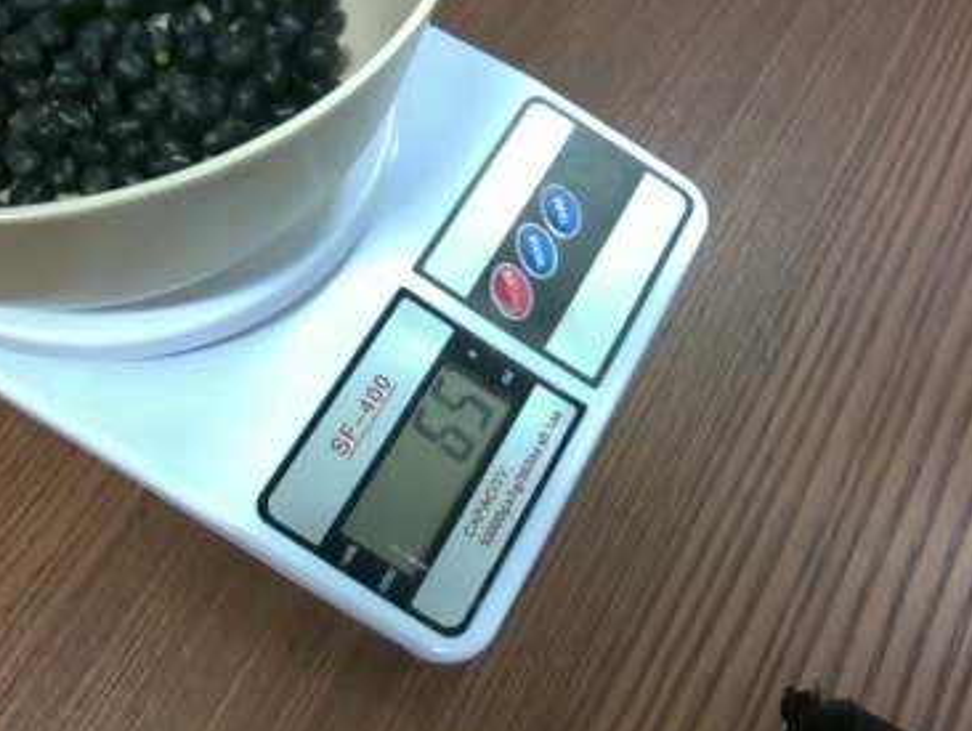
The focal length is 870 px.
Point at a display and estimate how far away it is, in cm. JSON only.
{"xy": [412, 493], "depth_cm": 20.5}
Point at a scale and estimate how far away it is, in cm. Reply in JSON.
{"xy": [359, 397], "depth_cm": 20.8}
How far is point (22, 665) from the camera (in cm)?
20.3
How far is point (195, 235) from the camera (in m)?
0.148
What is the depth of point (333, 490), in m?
0.202
